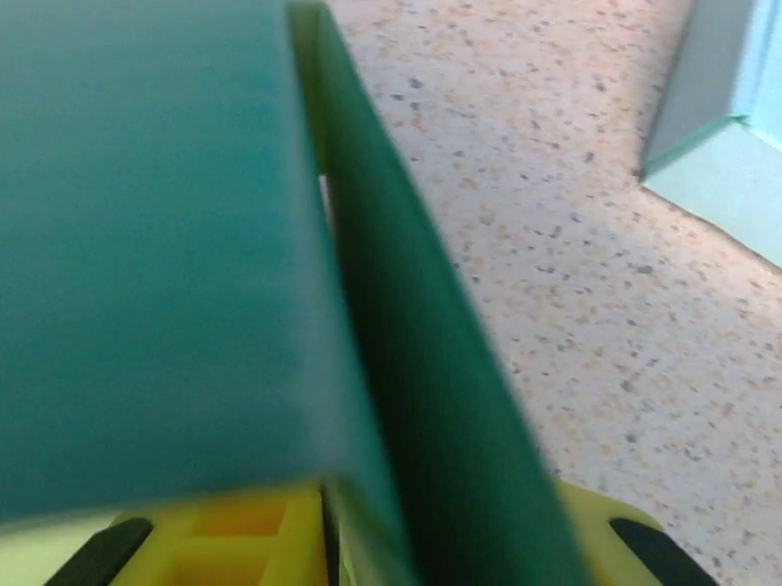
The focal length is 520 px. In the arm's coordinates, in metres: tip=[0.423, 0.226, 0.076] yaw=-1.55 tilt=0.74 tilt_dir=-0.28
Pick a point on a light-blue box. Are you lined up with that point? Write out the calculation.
Light-blue box: pixel (719, 158)
Going straight down, the gripper lands at: (320, 440)
Offset right in the picture: about 0.131 m
Offset up in the picture: about 0.089 m
Picture right, in the arm's axes = (cos(yaw), sin(yaw)) = (cos(-1.55), sin(-1.55)) = (0.021, -1.000)
Picture up, in the arm's axes = (-sin(yaw), cos(yaw)) = (1.000, 0.021)
Move = offset right * picture right + offset up * picture up = 0.131 * (0.021, -1.000) + 0.089 * (1.000, 0.021) = (0.092, -0.129) m
New position = tip + move = (0.423, 0.226) + (0.092, -0.129) = (0.515, 0.097) m
Length of the move = sqrt(0.092^2 + (-0.129)^2) = 0.158 m
Lined up (within 0.02 m)? 0.158 >= 0.02, so no
